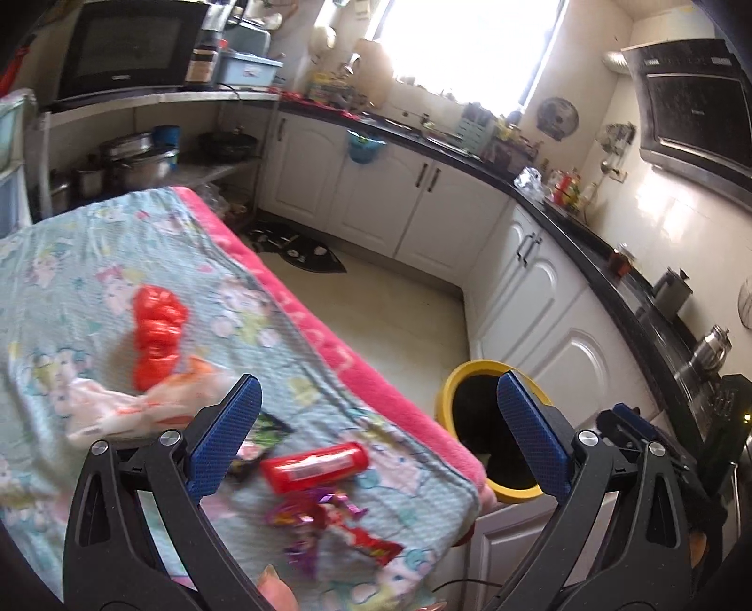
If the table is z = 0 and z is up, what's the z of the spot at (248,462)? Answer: It's 1.6 centimeters up.
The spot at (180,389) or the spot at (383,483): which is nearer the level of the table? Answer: The spot at (383,483) is lower.
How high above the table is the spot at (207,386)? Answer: Its height is 5.7 centimeters.
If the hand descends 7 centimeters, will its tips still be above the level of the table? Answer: yes
